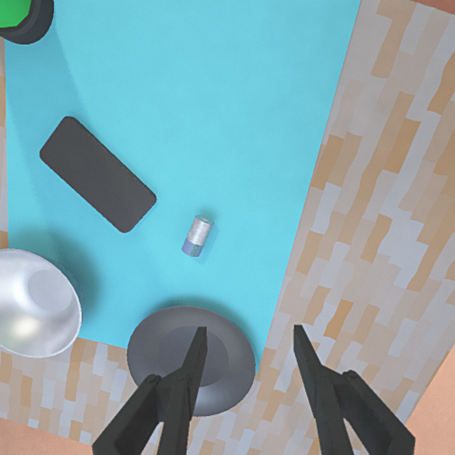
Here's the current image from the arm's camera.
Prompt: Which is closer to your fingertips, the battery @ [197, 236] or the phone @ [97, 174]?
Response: The jaws are nearer to one of the battery @ [197, 236] and the phone @ [97, 174], namely the battery.

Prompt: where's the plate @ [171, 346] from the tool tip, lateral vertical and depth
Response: For the tool tip to get to the plate @ [171, 346], move it 4.7 in to the left, 5.3 in down and 7.1 in forward.

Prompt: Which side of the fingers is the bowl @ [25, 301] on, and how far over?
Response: Compared with the fingertips, the bowl @ [25, 301] sits off to the side by 13.4 in to the left.

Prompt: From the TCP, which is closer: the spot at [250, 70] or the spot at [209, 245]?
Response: For the spot at [250, 70] versus the spot at [209, 245], the item nearer the tool tip is the spot at [209, 245].

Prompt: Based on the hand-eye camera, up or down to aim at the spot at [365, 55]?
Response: In the gripper's camera frame, the direction toward the spot at [365, 55] is up.

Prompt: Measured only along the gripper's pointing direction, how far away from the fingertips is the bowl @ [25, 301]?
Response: Projected onto the approach axis, the distance from the fingertips to the bowl @ [25, 301] comes to 7.5 in.

